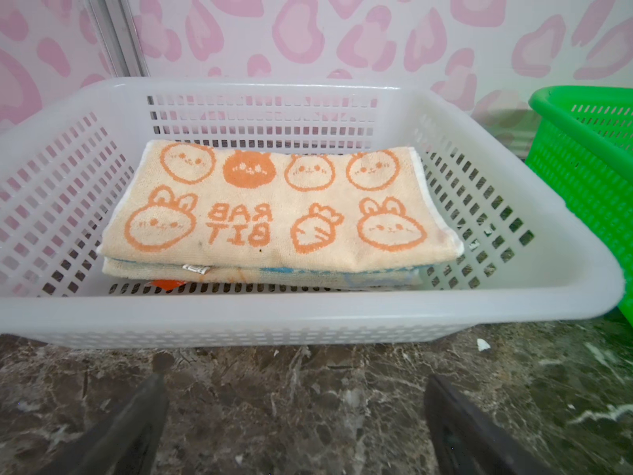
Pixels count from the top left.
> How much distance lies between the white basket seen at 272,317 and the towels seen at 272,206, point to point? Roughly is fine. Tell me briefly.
Straight line: 14 cm.
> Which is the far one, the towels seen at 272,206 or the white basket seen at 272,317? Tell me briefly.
Looks like the towels.
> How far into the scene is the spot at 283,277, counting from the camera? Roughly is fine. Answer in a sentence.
Its depth is about 20 cm.
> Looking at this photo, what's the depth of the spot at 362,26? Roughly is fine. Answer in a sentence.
That's 35 cm.
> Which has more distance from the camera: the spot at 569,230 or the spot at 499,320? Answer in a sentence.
The spot at 569,230 is farther.
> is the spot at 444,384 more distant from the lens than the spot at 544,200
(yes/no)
no
